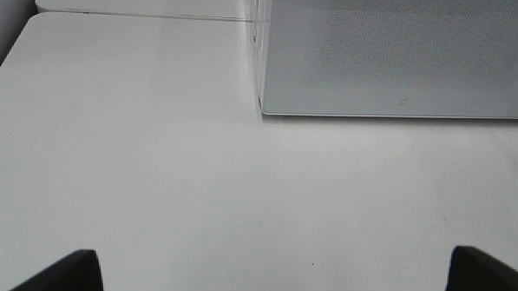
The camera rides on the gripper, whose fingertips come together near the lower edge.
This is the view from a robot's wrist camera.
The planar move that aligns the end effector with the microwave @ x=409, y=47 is 0.15 metres to the right and 0.03 metres up.
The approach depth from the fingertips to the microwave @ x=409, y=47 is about 0.38 metres.
